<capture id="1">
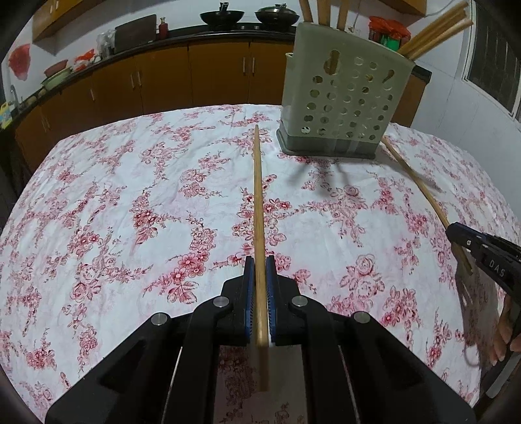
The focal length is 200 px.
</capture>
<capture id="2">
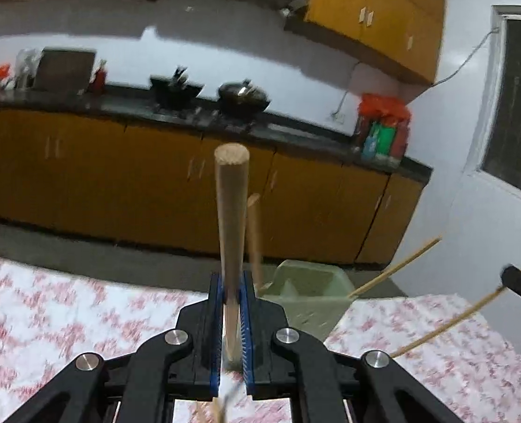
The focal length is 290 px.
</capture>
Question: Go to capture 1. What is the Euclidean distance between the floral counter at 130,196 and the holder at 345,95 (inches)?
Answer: 9.2 in

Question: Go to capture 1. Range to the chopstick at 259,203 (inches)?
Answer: 6.3 in

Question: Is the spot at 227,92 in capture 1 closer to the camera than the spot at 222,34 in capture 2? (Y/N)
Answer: Y

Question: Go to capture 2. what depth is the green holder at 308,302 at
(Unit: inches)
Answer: 11.8 in

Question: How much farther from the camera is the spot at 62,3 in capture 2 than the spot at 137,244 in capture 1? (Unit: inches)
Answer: 43.0 in

